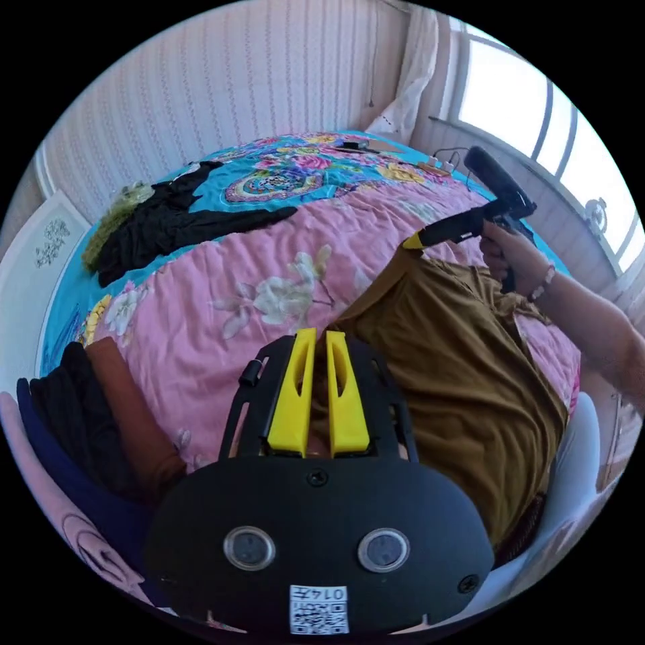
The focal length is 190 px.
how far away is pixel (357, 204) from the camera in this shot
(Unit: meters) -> 0.417 m
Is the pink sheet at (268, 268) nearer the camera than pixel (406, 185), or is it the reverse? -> The pink sheet at (268, 268)
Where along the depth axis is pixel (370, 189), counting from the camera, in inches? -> 18.7 in
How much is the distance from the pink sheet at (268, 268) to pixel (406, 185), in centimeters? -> 60.5 cm
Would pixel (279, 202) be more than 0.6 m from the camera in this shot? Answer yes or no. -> No
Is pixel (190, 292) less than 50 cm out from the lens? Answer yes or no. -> Yes
